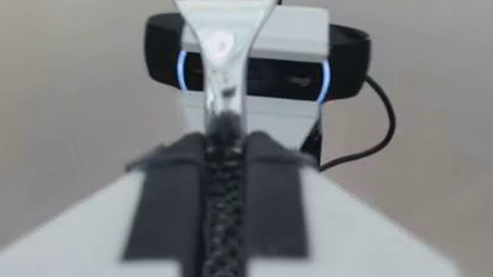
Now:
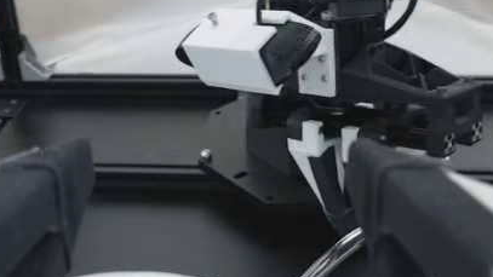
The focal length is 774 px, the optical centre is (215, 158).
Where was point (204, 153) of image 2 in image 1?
out of view
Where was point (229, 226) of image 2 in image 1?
out of view
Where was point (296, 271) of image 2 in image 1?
out of view
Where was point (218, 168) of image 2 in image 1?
out of view
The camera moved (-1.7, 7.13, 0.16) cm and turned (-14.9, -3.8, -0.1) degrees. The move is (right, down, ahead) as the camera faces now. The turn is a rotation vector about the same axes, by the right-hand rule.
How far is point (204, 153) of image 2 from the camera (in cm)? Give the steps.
Match in image 1: out of view, so can't triangulate
Depth by eye ≈ 63.2 cm
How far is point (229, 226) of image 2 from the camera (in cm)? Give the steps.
Match in image 1: out of view, so can't triangulate
Depth by eye ≈ 59.5 cm
